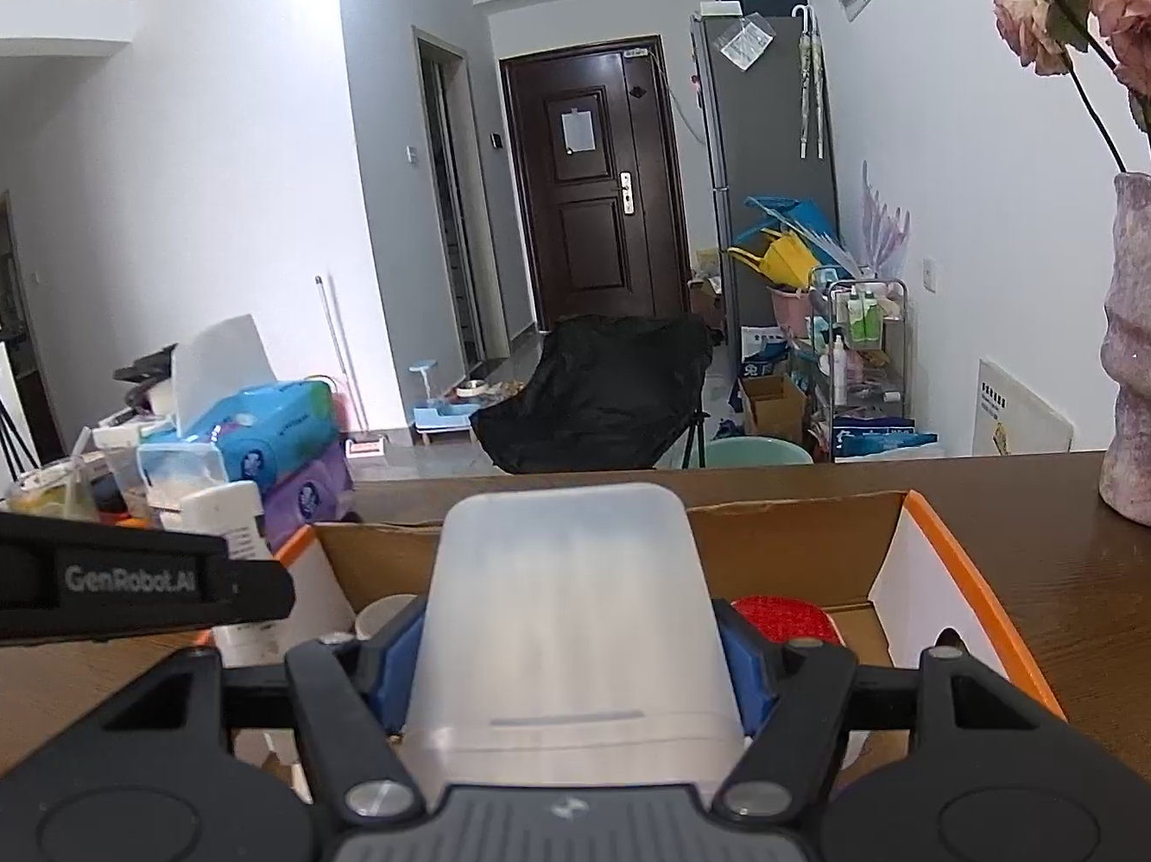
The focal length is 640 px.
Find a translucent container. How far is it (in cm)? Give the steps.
Pixel: (571, 613)
Endpoints: (419, 645), (720, 639)
Apparent size = sqrt((720 - 419)^2 + (645 - 639)^2) = 301 px
True size ≈ 5.4 cm
Depth = focal length * true size / apparent size = 640 * 5.4 / 301 = 11.5 cm
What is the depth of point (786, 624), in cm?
26.5
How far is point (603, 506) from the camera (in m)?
0.140
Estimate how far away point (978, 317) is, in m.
1.210
